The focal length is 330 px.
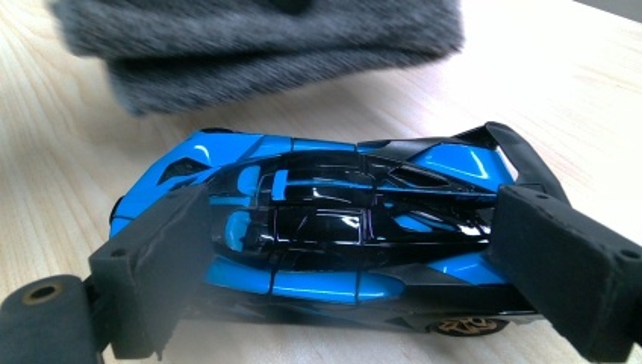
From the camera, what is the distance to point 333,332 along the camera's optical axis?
0.106 meters

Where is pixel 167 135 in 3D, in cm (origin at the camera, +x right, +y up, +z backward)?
(-7.7, 2.3, -16.4)

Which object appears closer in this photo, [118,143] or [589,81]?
[118,143]

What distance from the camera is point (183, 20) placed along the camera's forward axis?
0.399 feet

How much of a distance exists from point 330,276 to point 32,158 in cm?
15.7

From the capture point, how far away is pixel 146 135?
0.539ft

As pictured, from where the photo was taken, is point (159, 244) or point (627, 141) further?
point (627, 141)

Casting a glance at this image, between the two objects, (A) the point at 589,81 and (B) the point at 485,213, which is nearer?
(B) the point at 485,213

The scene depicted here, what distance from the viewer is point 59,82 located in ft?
0.632

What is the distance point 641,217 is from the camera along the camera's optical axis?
13.5cm

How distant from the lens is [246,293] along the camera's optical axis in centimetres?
9.3

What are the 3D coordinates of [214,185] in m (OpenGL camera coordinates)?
(-0.035, -0.001, -0.109)

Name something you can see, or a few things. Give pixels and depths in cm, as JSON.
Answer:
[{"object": "cloth", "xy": [258, 38], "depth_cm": 12.7}, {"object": "car", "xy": [326, 220], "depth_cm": 9.5}]

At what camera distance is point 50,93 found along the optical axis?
186 millimetres

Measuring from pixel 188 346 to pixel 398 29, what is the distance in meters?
0.137

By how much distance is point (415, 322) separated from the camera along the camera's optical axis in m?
0.096

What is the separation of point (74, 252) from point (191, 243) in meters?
0.080

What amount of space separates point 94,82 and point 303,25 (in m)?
0.142
